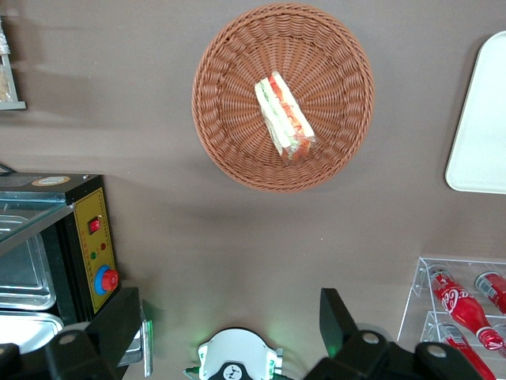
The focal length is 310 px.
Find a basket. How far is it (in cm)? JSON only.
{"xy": [229, 135], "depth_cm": 56.0}
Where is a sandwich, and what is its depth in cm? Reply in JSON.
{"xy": [285, 117], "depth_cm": 45.2}
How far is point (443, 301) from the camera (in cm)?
55.9
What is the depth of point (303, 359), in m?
0.74
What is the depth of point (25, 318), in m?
0.61
